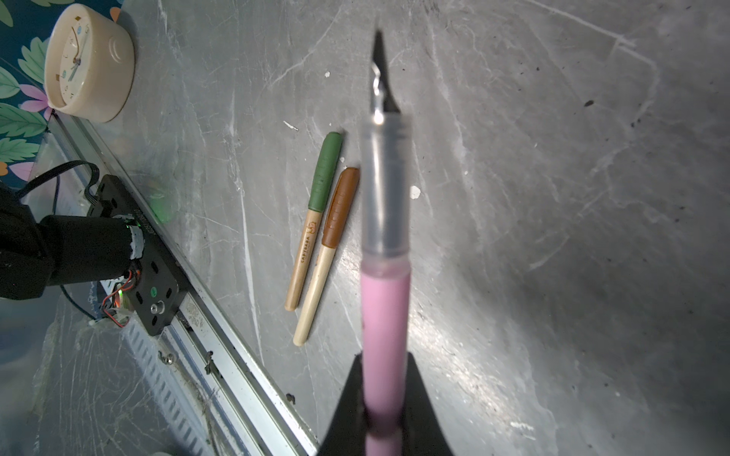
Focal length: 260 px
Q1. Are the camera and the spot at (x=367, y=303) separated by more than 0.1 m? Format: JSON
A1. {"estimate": false}

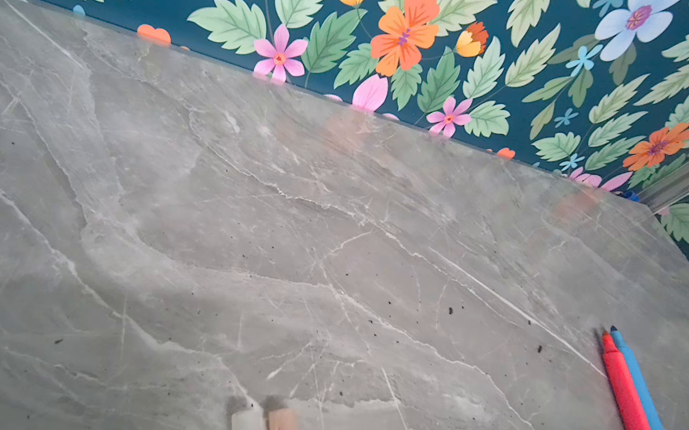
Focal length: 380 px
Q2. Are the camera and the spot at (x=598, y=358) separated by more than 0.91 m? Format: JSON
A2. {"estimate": false}

